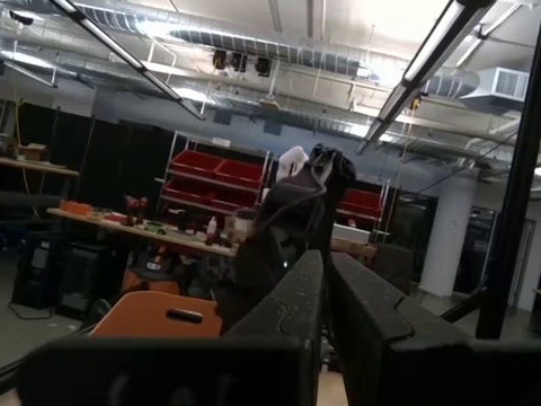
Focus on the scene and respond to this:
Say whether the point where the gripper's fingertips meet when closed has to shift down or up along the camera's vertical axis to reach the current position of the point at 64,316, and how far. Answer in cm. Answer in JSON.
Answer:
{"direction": "down", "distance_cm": 85.3}

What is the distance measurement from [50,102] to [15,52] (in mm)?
682

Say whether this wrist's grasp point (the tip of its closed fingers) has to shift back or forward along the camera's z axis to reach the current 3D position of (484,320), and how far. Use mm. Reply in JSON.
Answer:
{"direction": "forward", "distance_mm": 577}

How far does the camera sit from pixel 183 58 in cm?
446.7

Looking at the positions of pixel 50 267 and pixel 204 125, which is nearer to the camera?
pixel 50 267

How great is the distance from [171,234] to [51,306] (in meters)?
1.069

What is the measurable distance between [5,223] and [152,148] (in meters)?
1.641

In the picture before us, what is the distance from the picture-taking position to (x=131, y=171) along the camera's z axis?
14.398ft

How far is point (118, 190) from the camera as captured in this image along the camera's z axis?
4.335 metres

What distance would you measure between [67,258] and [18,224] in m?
1.228

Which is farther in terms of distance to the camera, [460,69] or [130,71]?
[130,71]

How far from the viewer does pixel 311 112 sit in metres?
4.651

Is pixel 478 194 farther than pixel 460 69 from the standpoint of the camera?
Yes

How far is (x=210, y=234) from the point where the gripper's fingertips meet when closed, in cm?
317.7

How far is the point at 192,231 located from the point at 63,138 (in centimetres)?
223.3

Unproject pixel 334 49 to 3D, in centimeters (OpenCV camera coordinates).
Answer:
(59.0, -141.7, 332.9)

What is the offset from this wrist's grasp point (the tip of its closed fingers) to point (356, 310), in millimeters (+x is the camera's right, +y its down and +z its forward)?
(0, 2, -35)

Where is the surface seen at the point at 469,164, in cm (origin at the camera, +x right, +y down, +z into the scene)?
(268.4, -52.5, 472.7)

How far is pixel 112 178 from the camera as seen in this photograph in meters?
4.363

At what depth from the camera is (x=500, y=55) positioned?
2.974 m

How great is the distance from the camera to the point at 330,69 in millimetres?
3530

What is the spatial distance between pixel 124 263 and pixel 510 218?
10.198 feet

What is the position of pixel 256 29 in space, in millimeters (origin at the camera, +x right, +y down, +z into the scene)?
(-127, -1615, 3426)

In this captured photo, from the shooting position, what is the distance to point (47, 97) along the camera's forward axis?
5203 millimetres

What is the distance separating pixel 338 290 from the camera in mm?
87
